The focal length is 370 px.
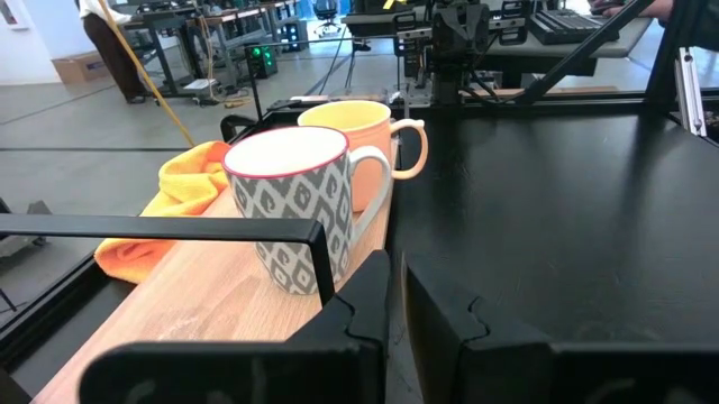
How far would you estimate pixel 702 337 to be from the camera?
24.4 centimetres

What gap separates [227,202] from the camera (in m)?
0.369

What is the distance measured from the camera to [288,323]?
0.240 meters

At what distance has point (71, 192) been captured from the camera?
7.209ft

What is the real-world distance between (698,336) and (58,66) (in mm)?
5927

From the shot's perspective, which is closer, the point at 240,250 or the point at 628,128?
the point at 240,250

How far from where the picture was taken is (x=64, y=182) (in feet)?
7.632

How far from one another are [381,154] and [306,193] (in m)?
0.064

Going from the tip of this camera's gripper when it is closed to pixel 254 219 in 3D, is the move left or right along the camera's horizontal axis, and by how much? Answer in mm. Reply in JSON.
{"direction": "left", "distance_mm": 44}

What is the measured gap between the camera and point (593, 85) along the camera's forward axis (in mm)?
762

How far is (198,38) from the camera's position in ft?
11.912

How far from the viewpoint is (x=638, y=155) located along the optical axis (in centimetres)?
45.5

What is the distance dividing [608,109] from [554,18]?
432 mm

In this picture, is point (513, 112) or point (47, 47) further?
point (47, 47)

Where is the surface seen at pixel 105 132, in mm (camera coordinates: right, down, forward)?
(-2177, -620, 3052)

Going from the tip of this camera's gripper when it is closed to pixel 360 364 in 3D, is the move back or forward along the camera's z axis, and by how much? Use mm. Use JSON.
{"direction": "back", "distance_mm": 73}

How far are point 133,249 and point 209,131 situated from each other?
263.6cm

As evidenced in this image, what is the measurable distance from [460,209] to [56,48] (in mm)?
5763

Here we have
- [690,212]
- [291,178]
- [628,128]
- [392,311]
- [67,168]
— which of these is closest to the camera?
[291,178]

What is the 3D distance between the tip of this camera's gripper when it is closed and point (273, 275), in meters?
0.166

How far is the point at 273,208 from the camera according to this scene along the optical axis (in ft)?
0.688

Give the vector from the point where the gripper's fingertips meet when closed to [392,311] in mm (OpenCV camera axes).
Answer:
(13, 62, 171)

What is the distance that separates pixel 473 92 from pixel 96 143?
3221 millimetres

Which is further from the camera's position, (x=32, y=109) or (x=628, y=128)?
(x=32, y=109)

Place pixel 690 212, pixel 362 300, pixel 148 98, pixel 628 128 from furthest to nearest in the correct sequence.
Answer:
pixel 148 98
pixel 628 128
pixel 690 212
pixel 362 300

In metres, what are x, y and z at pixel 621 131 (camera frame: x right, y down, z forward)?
(0.370, -0.106, 0.514)

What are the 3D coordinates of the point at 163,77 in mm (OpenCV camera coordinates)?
(-2044, -1320, 3715)
